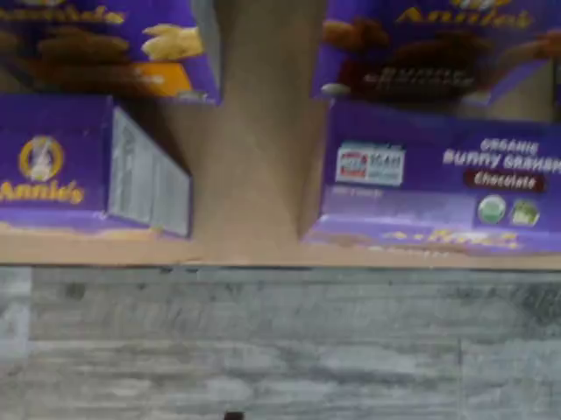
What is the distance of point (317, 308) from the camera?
1.520 feet

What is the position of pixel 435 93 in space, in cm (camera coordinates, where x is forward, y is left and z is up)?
(37.9, -10.5, 9.0)

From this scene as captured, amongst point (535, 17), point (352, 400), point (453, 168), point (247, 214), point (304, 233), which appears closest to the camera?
point (453, 168)

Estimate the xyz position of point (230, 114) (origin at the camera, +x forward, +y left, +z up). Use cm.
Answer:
(40.3, 4.3, 8.0)

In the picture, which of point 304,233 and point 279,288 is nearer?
point 304,233

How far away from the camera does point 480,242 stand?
25.5 centimetres

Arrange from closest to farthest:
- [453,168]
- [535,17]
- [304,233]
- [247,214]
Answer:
[453,168] → [535,17] → [304,233] → [247,214]

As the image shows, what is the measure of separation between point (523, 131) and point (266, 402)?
13.19 inches

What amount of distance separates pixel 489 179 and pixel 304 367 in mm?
303

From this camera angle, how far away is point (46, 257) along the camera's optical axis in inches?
15.53

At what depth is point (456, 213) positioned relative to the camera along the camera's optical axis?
0.198 metres

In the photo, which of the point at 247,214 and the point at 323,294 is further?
the point at 323,294

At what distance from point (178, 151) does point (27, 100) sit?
199 millimetres

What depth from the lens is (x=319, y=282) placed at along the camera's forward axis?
46.5 cm

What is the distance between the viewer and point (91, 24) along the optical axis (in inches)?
10.82

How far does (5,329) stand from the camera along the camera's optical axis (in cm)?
45.6

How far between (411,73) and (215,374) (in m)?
0.292

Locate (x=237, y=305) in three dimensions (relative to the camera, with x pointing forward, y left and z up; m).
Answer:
(0.462, 0.044, -0.075)

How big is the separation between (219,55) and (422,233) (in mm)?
225

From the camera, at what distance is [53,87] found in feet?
1.233

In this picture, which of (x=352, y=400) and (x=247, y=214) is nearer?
(x=247, y=214)

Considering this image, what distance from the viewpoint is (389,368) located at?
460 millimetres

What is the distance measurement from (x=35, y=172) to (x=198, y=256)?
0.206 meters
